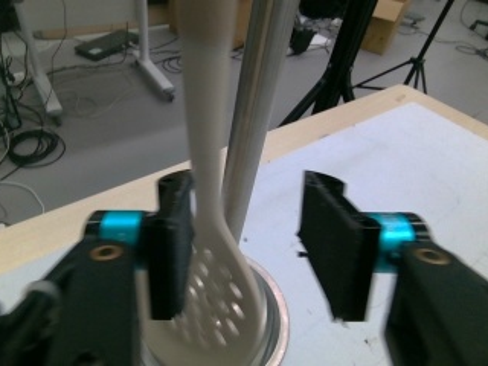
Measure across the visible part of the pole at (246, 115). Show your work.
Physical size ≈ 1.7 cm
Endpoints: (234, 112), (268, 121)
Apparent size = √((268 - 234)² + (121 - 112)²) = 35 px
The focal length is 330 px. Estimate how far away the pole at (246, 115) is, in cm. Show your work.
Distance = focal length × physical size / apparent size = 330 × 1.7 / 35 = 16.0 cm
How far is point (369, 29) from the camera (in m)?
2.52
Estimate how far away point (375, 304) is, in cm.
33.9
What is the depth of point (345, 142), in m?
0.54
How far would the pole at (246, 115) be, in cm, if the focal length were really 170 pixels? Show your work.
Distance = focal length × physical size / apparent size = 170 × 1.7 / 35 = 8.3 cm
